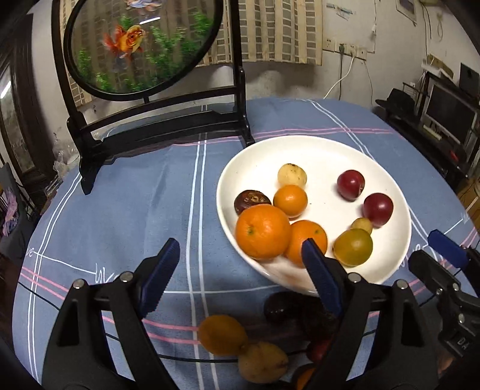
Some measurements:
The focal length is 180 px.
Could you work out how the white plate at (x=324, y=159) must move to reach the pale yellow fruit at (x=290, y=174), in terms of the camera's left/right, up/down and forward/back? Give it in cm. 7.4 centimeters left, then 3.1 centimeters down, then 5.7 centimeters back
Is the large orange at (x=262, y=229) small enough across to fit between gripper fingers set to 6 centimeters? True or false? true
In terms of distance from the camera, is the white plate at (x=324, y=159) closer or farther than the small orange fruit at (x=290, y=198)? farther
